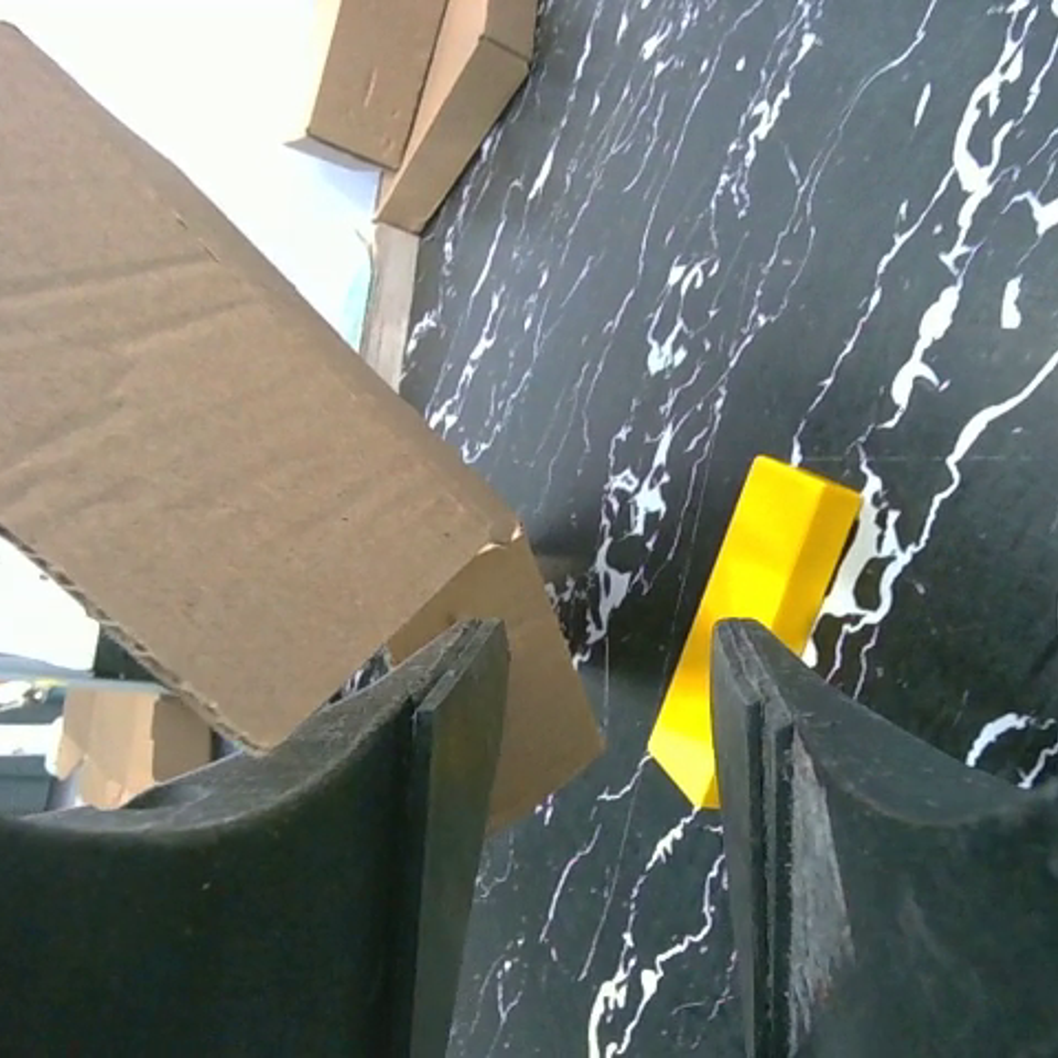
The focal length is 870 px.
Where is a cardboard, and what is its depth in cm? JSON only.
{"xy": [371, 56], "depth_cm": 55.9}
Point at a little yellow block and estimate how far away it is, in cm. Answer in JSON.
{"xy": [792, 519], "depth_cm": 20.9}
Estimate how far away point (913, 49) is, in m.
0.22
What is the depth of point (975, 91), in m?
0.20
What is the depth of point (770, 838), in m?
0.10
